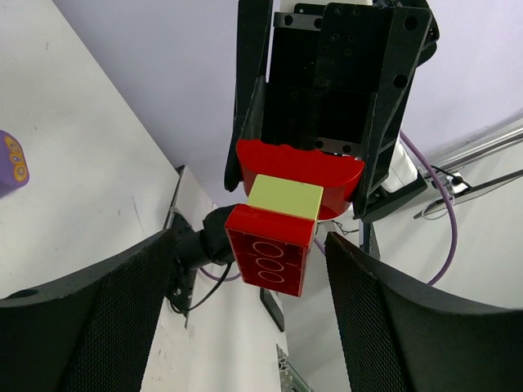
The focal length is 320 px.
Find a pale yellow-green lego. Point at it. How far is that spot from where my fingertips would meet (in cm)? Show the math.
Where the fingertips would meet: at (247, 236), depth ≈ 14.9 cm
Pale yellow-green lego: at (273, 193), depth ≈ 14.0 cm
Forward = object depth - fingertip depth = 14.0 - 14.9 = -0.9 cm
Right of the fingertips ≈ 1.2 cm
Down from the fingertips ≈ -2.0 cm
Total distance = √(forward² + right² + down²) = √((-0.9)² + 1.2² + (-2.0)²) = 2.5 cm
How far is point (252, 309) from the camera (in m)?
0.838
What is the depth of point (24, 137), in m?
0.379
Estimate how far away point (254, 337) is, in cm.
77.1
